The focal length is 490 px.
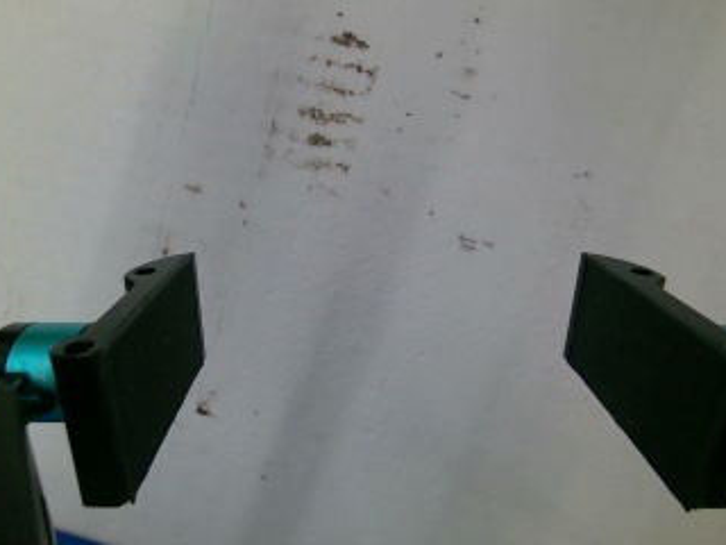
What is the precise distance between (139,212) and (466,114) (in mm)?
152

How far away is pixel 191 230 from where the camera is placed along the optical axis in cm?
22.0

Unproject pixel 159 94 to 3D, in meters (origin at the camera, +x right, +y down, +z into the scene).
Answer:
(-0.090, -0.079, 0.215)

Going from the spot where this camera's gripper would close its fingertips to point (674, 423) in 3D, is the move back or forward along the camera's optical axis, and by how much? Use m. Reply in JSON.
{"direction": "back", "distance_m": 0.034}

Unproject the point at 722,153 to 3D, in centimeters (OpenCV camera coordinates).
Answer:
(15.5, -5.2, 21.7)

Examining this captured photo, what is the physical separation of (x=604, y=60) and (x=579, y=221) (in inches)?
2.72

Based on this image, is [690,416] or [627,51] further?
[627,51]

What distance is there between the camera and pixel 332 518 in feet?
0.763

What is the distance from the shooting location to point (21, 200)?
21.9 centimetres

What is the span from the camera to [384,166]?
0.218 meters

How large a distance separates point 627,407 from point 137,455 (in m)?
0.085

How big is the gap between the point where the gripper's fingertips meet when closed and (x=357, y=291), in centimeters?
10.9

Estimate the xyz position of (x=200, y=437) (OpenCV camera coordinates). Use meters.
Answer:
(-0.077, 0.078, 0.229)

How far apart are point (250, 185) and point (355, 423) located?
0.119m

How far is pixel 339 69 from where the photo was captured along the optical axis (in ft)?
0.702

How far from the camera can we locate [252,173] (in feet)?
0.714

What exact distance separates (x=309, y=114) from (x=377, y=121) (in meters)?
0.030

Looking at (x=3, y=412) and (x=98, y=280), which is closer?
(x=3, y=412)

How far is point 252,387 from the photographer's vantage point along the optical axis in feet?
0.743

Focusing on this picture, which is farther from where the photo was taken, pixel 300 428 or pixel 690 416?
pixel 300 428

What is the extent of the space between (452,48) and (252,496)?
8.77 inches

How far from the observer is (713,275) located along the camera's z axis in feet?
0.730

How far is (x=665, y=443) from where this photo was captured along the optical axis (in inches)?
3.22

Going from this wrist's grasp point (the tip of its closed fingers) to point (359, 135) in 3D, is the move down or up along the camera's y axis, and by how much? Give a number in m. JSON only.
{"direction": "up", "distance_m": 0.068}

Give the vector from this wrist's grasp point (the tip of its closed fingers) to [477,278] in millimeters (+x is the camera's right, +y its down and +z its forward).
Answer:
(46, -5, 108)
